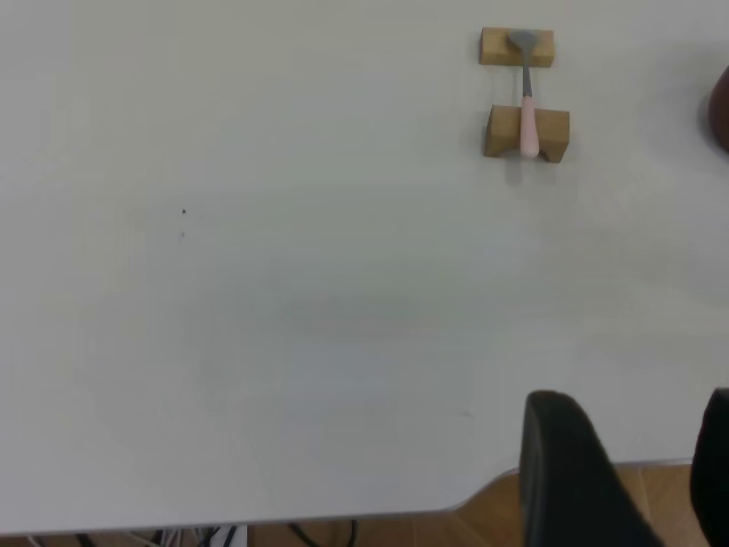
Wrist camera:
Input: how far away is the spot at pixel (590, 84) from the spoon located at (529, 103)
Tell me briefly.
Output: Around 75 mm, point to point.
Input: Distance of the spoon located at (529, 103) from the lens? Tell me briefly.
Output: Depth: 558 mm.
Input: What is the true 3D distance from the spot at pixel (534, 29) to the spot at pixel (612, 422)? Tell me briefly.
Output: About 356 mm, straight-line.
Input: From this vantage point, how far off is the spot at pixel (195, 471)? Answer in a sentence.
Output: The depth is 459 mm.
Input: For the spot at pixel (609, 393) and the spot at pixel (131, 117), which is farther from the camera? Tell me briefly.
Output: the spot at pixel (131, 117)
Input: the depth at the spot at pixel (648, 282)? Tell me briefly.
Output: About 516 mm.
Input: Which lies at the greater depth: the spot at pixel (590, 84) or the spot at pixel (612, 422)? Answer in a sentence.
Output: It's the spot at pixel (590, 84).
